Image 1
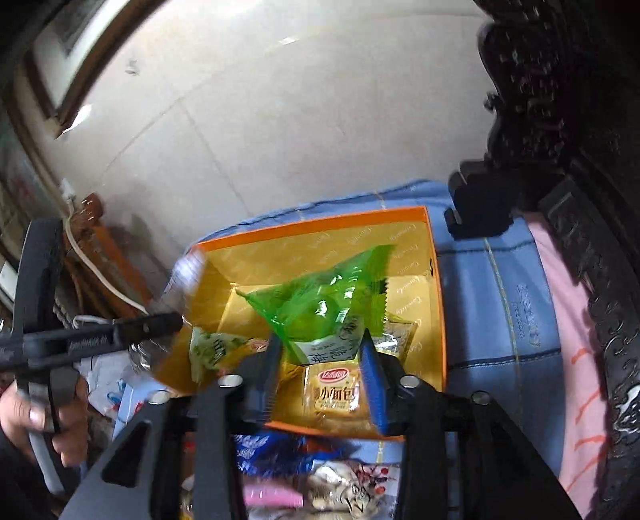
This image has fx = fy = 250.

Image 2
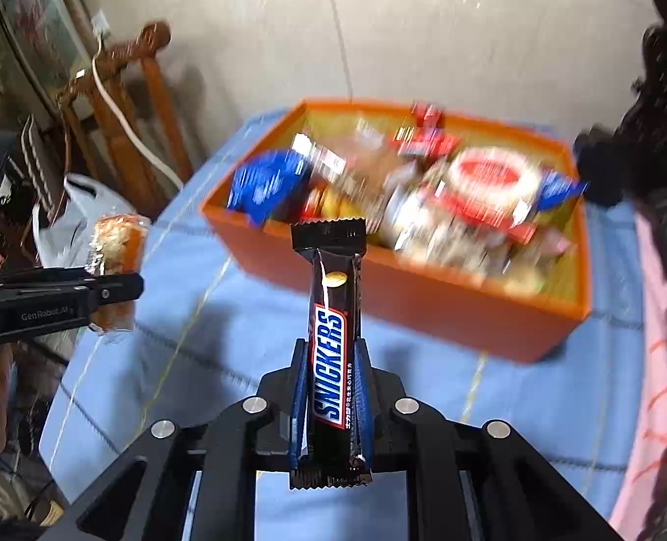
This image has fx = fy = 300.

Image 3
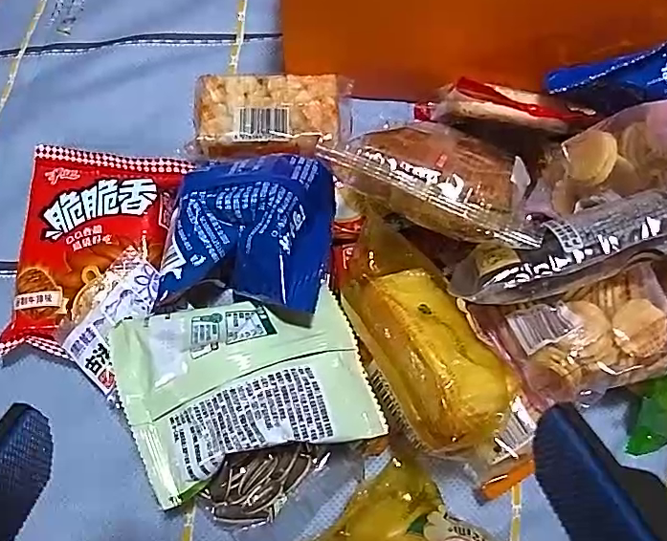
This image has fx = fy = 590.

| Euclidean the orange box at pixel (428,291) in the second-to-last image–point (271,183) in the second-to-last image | 15.1 centimeters |
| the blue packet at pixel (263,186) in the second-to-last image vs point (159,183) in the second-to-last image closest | The blue packet at pixel (263,186) in the second-to-last image |
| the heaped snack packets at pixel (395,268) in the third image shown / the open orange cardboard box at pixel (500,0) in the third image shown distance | 14.2 centimeters |
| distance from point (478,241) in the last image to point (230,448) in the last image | 12.9 centimeters |
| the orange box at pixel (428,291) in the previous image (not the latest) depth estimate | 19.8 centimeters |
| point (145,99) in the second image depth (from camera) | 62.7 centimeters |
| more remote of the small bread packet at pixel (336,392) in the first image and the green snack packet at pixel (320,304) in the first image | The small bread packet |
